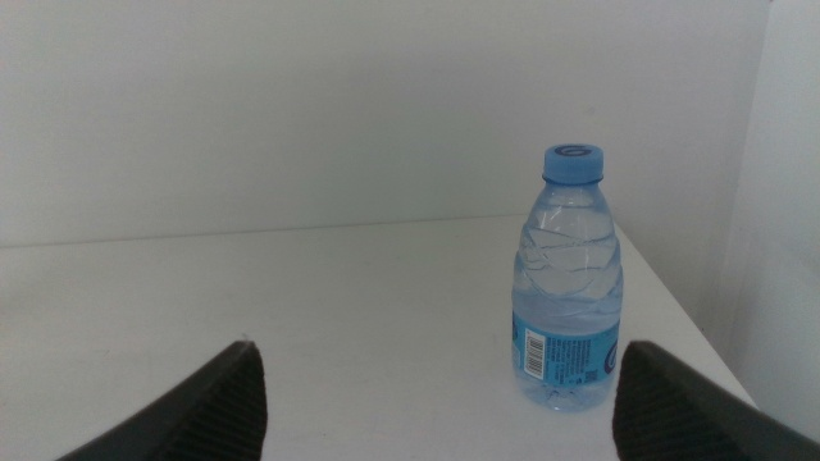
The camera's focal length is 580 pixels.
Exercise: find the lateral displacement from the fingertips to the bottle. (in m) Leave out the unit. Positive means right.
Answer:
+0.084
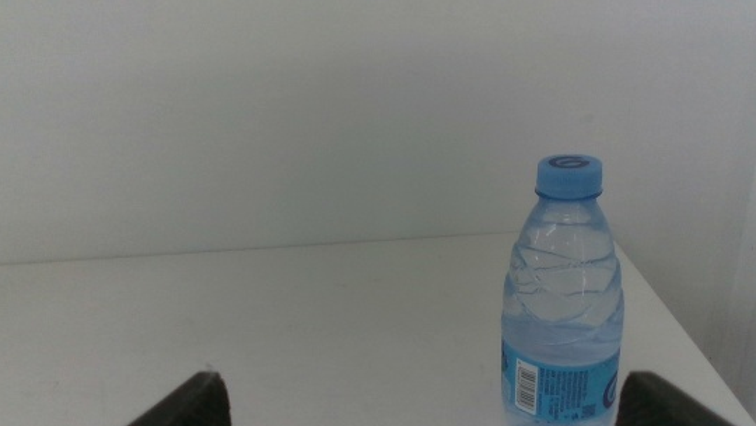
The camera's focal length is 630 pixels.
Exercise: find the lateral displacement from the fingertips to the bottle. (in m) Leave out the unit. Positive means right.
Answer:
+0.084
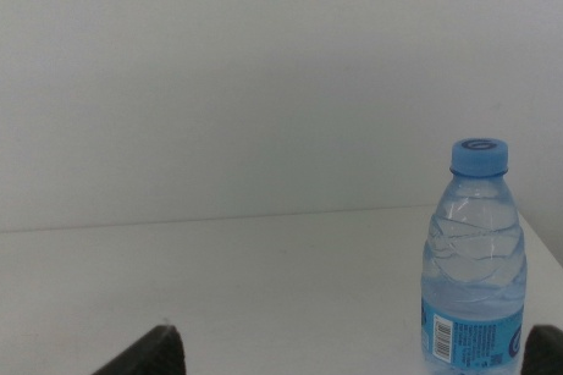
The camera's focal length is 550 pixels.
Exercise: find the lateral displacement from the fingertips to the bottle located at (474, 273). (in m) Leave out the unit. Count right as positive.
Answer:
+0.084
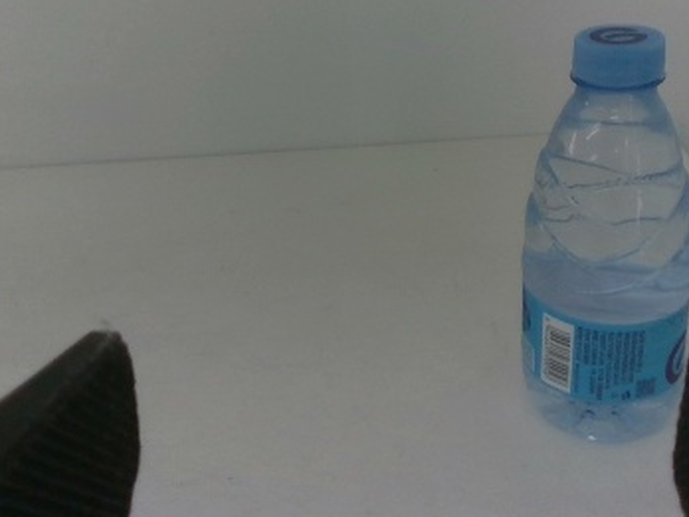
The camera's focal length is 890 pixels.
Exercise: find the lateral displacement from the fingertips to the bottle. (in m) Leave out the unit. Use signs: + is right.
Answer:
+0.085
